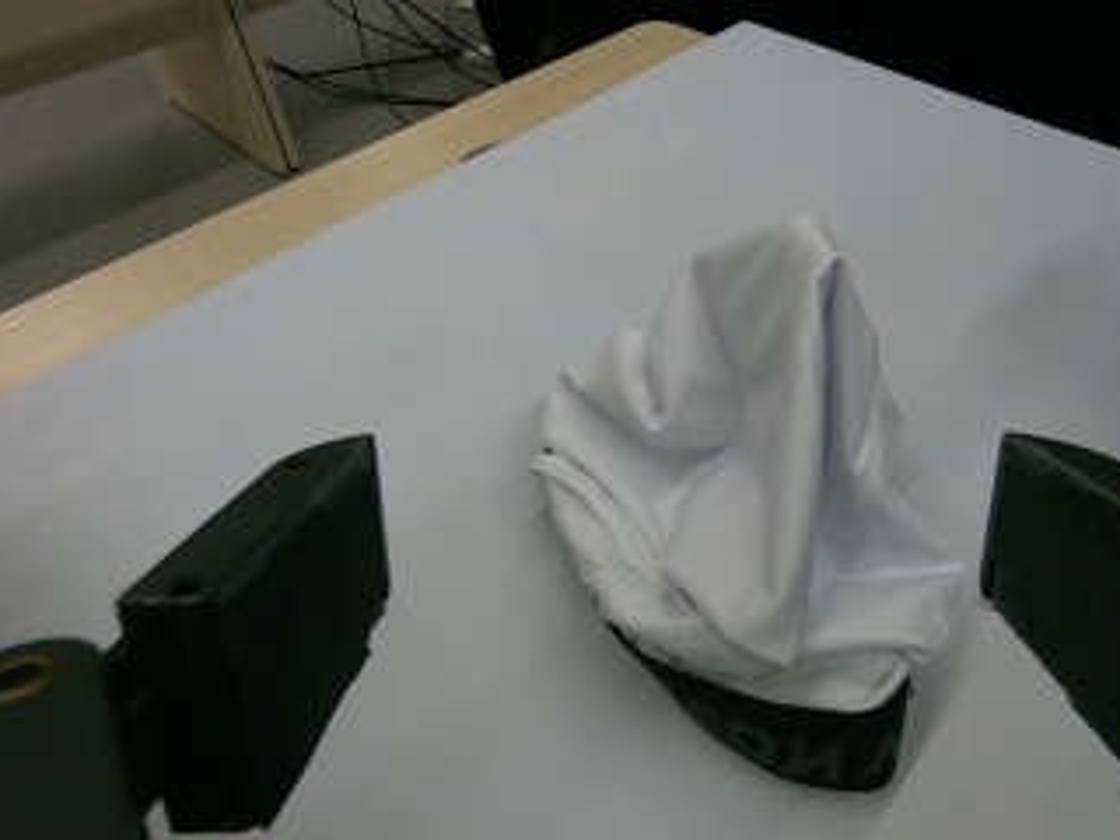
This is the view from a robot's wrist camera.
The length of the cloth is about 7 in.
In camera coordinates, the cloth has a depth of 9 in.
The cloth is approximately 4 in in width.
